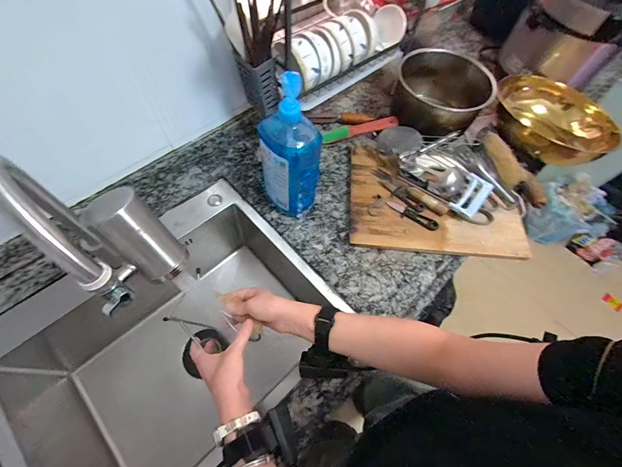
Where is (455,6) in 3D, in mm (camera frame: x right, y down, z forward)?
(419, -656, 841)

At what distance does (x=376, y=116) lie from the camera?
811mm

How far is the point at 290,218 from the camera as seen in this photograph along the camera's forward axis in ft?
2.121

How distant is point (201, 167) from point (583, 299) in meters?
1.683

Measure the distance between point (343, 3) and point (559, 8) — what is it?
1.557 feet

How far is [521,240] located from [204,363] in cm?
63.1

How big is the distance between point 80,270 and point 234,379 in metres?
0.238

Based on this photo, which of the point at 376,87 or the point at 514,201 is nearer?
the point at 514,201

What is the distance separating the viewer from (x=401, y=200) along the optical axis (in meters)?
0.650

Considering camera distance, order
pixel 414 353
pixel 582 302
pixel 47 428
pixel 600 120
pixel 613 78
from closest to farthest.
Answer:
pixel 414 353
pixel 47 428
pixel 600 120
pixel 613 78
pixel 582 302

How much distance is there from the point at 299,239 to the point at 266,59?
0.348 metres

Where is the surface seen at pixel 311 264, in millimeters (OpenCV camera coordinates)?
(2, 64, 599)

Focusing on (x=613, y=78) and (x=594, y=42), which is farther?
(x=613, y=78)

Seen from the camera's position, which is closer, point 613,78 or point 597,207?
point 613,78

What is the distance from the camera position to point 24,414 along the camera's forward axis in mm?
475

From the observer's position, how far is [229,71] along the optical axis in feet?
1.934

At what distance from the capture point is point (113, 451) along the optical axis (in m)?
0.590

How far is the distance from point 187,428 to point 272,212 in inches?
20.77

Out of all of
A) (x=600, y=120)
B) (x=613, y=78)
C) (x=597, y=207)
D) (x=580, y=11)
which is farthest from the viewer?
(x=597, y=207)

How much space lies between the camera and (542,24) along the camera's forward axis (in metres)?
0.697

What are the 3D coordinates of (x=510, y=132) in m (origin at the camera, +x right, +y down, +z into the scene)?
(0.475, -0.240, 0.691)

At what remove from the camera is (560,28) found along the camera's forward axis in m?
0.651

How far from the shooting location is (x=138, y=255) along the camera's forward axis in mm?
323
